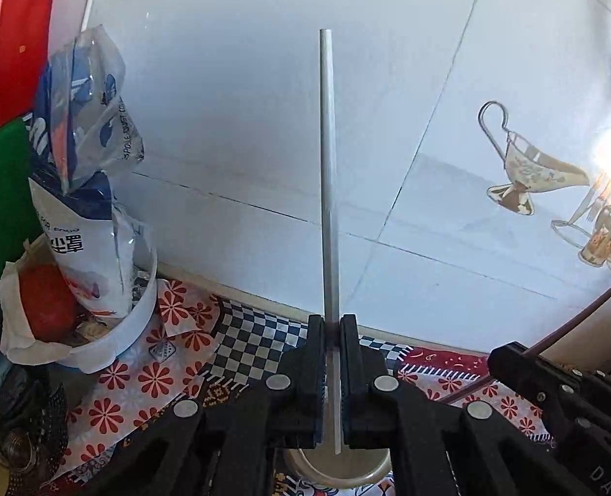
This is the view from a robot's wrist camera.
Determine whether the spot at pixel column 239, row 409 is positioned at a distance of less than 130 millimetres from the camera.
yes
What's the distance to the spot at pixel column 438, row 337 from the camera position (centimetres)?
34.2 centimetres
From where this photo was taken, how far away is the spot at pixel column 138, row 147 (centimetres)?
18.9 centimetres
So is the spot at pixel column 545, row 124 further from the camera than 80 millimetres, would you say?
yes
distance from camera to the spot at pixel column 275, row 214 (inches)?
11.0 inches
